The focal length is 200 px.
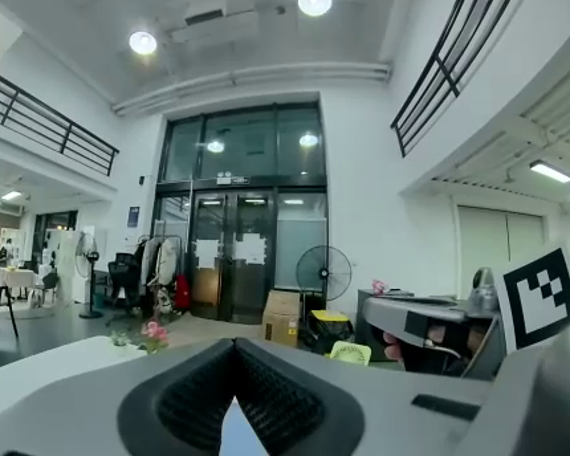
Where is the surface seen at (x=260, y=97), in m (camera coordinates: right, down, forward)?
(-0.448, -3.077, 4.323)

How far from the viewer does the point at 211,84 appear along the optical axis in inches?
159.08

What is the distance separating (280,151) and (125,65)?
485.0 centimetres

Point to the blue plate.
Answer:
(241,443)

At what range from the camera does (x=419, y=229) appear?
12.063 ft

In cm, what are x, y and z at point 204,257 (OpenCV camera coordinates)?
(-167.6, 63.2, 398.5)

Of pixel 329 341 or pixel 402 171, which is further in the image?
pixel 402 171

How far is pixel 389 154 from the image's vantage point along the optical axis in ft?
12.94

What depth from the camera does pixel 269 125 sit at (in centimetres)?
454.5

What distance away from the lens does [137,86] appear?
13.988 ft

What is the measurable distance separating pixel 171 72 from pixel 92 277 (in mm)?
5221

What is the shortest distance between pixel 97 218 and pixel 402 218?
7.12 m

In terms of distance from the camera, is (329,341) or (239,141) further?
(239,141)

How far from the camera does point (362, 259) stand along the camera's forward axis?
361.9cm

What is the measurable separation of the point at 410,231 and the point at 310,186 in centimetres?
207.8

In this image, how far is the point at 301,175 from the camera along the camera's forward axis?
416.7cm

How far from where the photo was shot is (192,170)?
4.39 m
